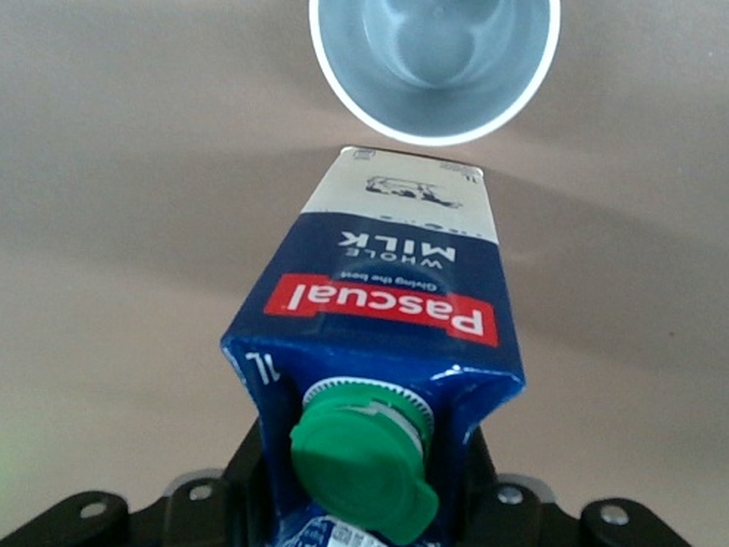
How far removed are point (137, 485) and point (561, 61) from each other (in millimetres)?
415

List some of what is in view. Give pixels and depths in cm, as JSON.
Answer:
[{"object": "milk", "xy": [376, 311], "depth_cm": 13.4}, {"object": "cup", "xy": [435, 14], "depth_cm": 26.6}]

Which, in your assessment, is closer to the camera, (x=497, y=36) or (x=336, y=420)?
(x=336, y=420)

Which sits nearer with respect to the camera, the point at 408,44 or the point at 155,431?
the point at 408,44

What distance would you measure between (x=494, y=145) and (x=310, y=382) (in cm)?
20.4

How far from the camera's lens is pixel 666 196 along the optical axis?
29.0 cm

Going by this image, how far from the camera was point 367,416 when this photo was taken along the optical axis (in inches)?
4.61

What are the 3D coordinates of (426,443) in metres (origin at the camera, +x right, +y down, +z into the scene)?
(0.014, 0.037, 0.124)

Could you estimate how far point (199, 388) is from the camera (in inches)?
15.56

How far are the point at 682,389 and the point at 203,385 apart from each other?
1.012ft

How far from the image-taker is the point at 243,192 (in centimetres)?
32.4

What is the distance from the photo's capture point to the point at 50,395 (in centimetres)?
41.8

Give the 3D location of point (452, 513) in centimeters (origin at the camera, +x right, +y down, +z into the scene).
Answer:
(2.0, 5.4, 13.0)

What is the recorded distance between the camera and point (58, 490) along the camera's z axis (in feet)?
1.516

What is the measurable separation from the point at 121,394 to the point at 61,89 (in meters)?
0.206

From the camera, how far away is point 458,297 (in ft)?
0.471

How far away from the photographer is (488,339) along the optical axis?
0.424 ft
